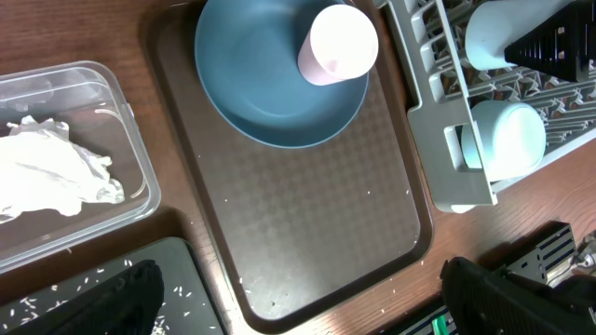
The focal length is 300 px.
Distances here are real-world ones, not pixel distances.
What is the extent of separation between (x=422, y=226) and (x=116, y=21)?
1.555 feet

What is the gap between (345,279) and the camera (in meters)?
0.414

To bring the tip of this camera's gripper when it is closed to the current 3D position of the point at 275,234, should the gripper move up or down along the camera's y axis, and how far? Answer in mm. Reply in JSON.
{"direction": "down", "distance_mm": 51}

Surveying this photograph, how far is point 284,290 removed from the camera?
386 millimetres

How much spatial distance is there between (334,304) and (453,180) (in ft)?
0.770

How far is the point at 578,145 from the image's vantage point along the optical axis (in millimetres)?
532

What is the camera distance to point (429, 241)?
1.472 feet

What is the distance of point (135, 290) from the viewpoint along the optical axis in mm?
81

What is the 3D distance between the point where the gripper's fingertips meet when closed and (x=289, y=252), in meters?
0.302

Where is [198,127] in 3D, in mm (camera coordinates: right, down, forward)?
(-118, -47, 352)

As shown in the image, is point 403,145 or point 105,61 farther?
point 403,145

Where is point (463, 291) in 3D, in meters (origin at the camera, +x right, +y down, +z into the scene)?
(0.047, 0.035, 0.086)

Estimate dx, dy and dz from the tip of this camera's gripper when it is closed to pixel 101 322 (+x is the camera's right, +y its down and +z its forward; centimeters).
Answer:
(-4.4, 0.2, -2.7)

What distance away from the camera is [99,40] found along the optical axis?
320 mm

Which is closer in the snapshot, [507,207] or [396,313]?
[396,313]

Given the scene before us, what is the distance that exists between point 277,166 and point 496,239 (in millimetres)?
403

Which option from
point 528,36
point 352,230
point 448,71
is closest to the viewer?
point 528,36

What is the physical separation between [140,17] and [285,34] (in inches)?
6.55

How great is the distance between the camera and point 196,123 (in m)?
0.351

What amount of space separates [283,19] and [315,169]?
0.195m

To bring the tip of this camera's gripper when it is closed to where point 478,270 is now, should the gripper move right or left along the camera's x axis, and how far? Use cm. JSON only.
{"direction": "right", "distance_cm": 4.9}

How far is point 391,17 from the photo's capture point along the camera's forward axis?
0.415m

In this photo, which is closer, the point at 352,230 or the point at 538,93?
the point at 352,230

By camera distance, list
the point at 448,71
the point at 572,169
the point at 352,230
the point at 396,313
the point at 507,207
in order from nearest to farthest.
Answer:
the point at 448,71 < the point at 352,230 < the point at 396,313 < the point at 507,207 < the point at 572,169

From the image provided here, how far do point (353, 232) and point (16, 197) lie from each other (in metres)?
0.359

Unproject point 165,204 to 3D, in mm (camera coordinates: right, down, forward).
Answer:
(-152, 41, 341)

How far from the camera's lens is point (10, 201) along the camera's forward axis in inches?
9.88
